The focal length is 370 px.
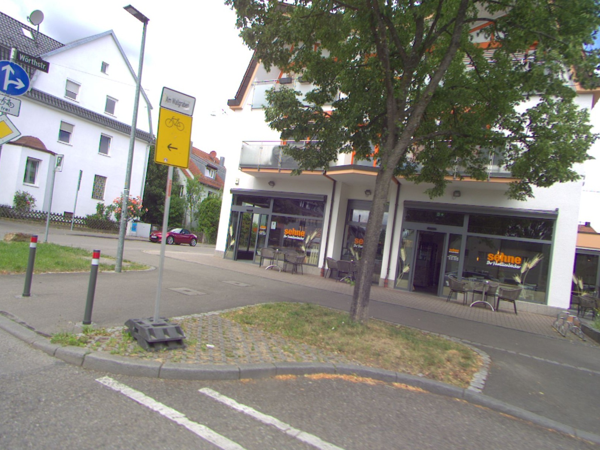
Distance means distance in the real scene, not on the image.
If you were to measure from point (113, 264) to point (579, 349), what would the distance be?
1092cm

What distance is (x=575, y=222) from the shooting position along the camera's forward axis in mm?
11063

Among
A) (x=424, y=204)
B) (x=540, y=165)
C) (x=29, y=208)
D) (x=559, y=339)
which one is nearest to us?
(x=540, y=165)

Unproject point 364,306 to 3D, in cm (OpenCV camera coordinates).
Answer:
(105, 128, 600)

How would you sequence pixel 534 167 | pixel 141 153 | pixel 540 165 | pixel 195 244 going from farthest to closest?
pixel 141 153 → pixel 195 244 → pixel 534 167 → pixel 540 165

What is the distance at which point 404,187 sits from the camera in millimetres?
13371

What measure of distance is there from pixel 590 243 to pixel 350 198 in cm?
1033

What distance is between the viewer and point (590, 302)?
42.2 ft

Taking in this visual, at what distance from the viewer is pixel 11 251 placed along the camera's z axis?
9.67 metres

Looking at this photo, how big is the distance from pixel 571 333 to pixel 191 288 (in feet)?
29.0

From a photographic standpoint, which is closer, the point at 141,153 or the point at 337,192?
the point at 337,192

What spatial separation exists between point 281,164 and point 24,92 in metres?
8.64

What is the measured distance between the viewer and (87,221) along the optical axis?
24.9m

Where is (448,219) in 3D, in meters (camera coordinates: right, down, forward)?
(6.60, -0.23, 16.43)

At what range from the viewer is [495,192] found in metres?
12.1

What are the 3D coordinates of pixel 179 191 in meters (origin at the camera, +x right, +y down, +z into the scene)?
(-12.54, -3.31, 38.76)

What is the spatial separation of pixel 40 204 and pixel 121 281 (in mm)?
21160

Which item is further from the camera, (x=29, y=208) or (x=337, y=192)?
(x=29, y=208)

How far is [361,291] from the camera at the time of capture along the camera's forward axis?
19.7 ft

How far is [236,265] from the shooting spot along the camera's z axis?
14190mm

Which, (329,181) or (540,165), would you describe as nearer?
(540,165)

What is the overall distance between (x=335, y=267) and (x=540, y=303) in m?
6.54

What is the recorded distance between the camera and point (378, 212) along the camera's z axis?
613 centimetres
